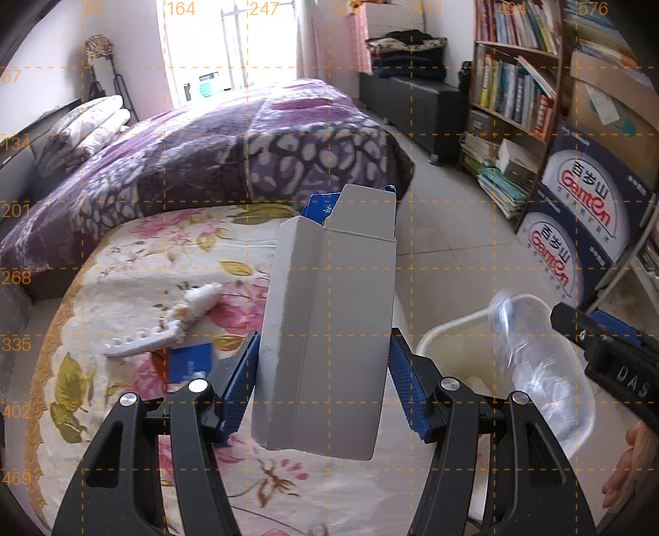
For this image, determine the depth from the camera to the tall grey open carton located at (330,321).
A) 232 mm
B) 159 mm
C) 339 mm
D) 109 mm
D
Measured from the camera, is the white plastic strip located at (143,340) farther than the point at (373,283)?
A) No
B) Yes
B
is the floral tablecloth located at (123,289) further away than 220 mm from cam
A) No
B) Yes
B
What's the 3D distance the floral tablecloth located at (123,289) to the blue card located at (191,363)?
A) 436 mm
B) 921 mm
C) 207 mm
C
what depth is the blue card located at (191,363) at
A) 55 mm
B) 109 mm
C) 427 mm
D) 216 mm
D
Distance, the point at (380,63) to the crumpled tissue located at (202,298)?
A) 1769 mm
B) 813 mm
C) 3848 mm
A
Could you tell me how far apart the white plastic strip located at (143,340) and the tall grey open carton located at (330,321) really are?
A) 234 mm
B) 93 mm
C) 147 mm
A
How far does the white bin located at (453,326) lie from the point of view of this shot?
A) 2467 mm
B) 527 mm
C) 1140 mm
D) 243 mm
D
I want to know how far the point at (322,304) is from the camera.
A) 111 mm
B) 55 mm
A
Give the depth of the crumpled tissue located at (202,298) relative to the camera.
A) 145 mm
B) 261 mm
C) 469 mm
B
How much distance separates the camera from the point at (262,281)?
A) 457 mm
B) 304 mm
B
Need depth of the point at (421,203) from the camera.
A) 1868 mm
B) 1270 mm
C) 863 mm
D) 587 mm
C
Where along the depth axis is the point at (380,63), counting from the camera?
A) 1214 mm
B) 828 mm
A
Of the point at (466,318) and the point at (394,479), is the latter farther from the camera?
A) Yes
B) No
B
